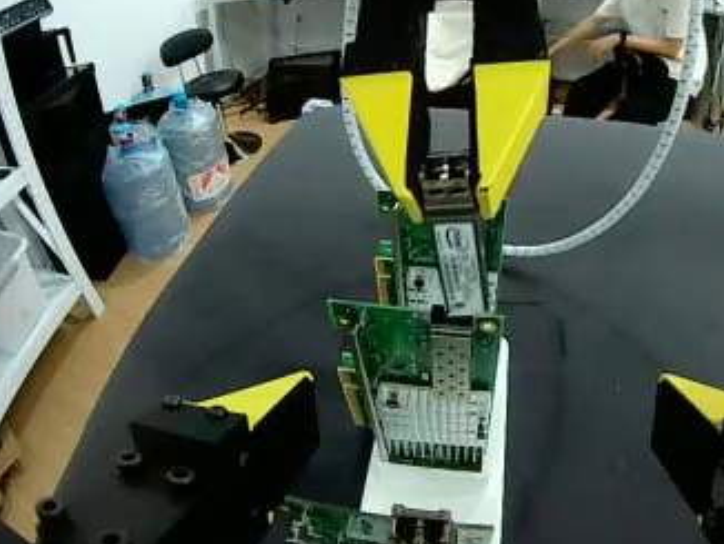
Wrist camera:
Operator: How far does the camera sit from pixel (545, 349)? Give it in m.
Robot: I'd say 0.321 m.
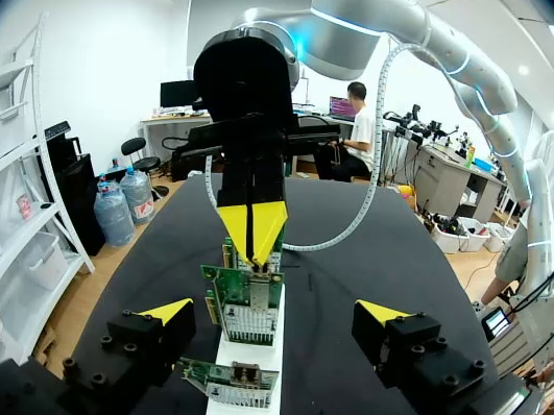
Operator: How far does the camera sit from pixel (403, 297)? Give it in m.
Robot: I'd say 0.307 m.
